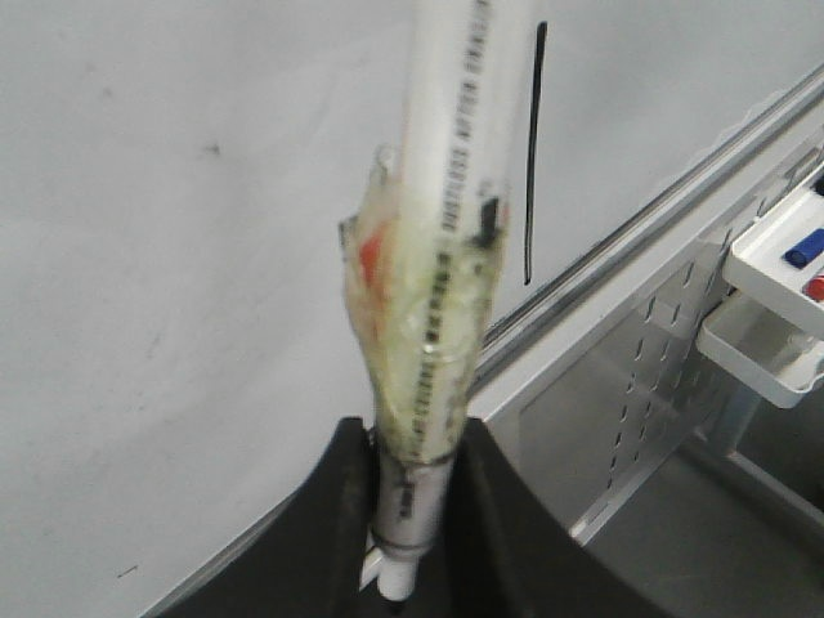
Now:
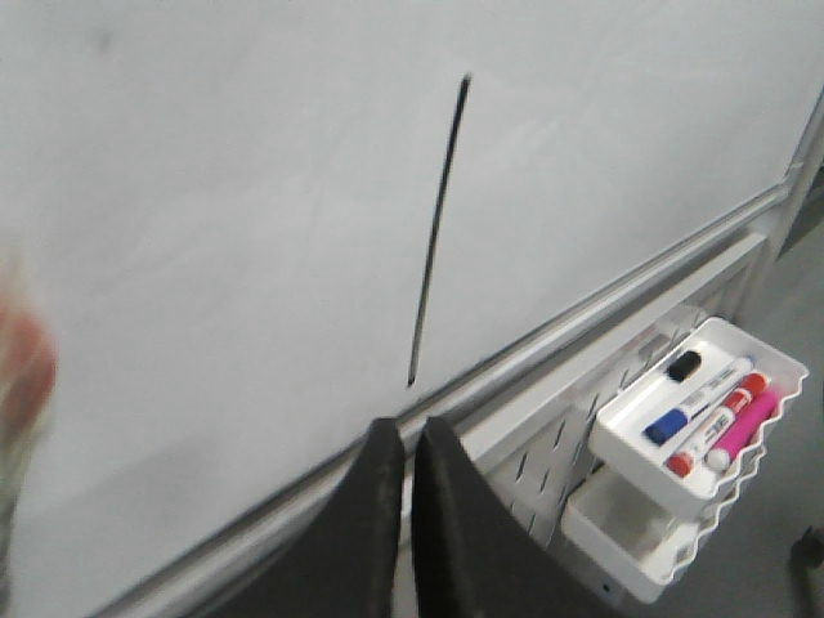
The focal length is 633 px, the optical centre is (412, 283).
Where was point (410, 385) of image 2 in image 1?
[527, 283]
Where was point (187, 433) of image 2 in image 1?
[348, 367]
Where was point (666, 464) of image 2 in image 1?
[805, 288]
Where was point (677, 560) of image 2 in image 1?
[818, 372]
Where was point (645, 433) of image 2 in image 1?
[784, 257]
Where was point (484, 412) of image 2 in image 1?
[606, 276]
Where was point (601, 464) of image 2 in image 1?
[736, 289]
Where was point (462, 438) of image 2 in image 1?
[586, 303]
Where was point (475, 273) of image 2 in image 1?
[582, 175]
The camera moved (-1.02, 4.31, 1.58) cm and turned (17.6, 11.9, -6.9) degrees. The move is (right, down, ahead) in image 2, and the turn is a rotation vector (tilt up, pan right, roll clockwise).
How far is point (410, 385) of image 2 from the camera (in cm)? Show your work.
Same point in image 1: (527, 283)
Lens distortion: small
With the camera's turn undone = (527, 283) rotated by (-17.6, -11.9, 6.9) degrees = (383, 489)
Parallax in y = 489 - 385 = 104 px
Pixels from centre = 489 - 283 = 206 px
Depth = (focal length × move down - pixels from centre × move ahead) / parallax = (633 × 4.31 - 206 × 1.58) / 104 = (2728.23 - 325.48) / 104 = 2402.75 / 104 = 23.1 cm
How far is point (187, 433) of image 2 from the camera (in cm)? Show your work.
Same point in image 1: (348, 367)
Lens distortion: small
With the camera's turn undone = (348, 367) rotated by (-17.6, -11.9, 6.9) degrees = (172, 572)
Parallax in y = 572 - 433 = 139 px
Pixels from centre = 572 - 283 = 289 px
Depth = (focal length × move down - pixels from centre × move ahead) / parallax = (633 × 4.31 - 289 × 1.58) / 139 = (2728.23 - 456.62) / 139 = 2271.61 / 139 = 16.3 cm
